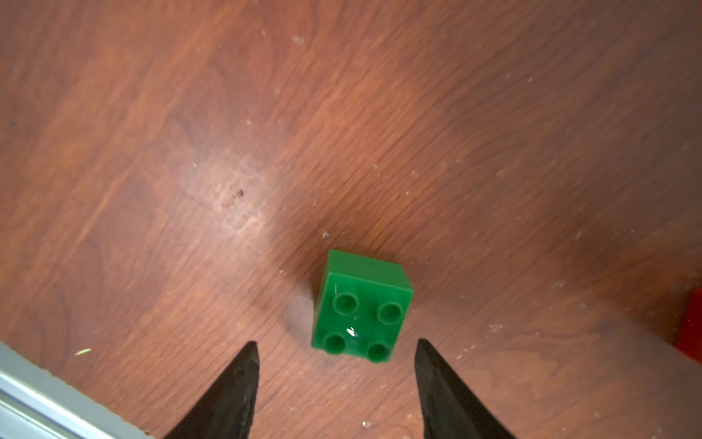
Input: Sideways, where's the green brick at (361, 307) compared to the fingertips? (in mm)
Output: right: 7 mm
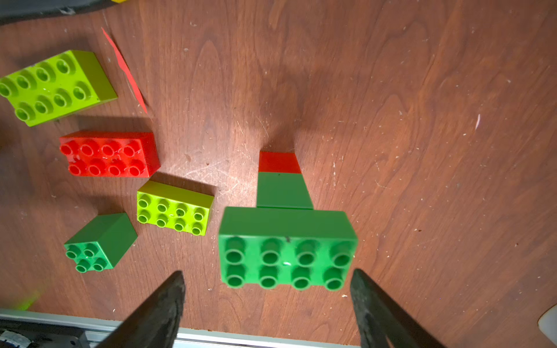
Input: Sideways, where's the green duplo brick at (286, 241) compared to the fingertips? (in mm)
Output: right: 7 mm
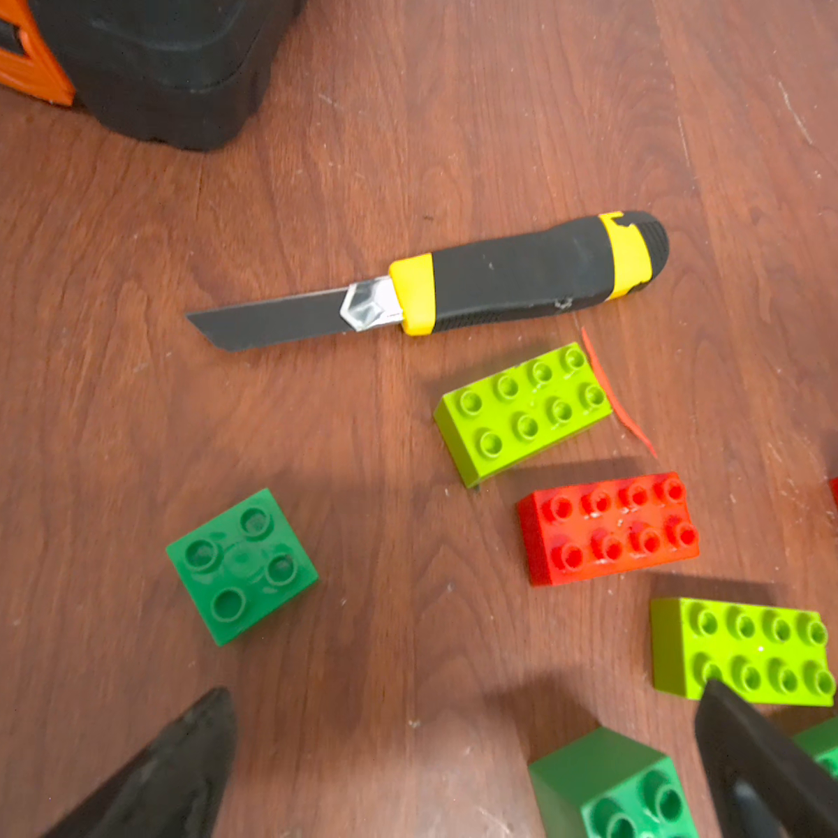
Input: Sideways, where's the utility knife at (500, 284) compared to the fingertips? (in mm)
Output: right: 12 mm
